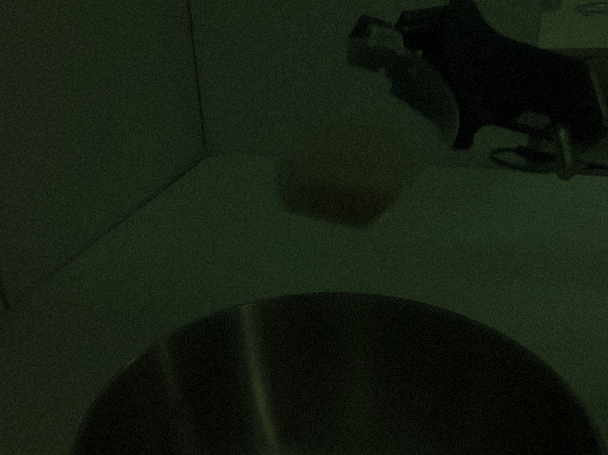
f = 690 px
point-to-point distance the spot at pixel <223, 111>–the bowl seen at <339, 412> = 561 millimetres
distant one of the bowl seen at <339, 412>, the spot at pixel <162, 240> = The spot at pixel <162, 240>
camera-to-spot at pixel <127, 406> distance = 330 millimetres
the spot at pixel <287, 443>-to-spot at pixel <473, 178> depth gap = 394 millimetres
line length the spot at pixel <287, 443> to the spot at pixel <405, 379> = 78 millimetres
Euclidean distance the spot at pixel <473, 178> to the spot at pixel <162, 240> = 357 millimetres
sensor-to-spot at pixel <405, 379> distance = 394 millimetres
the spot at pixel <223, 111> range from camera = 886 millimetres
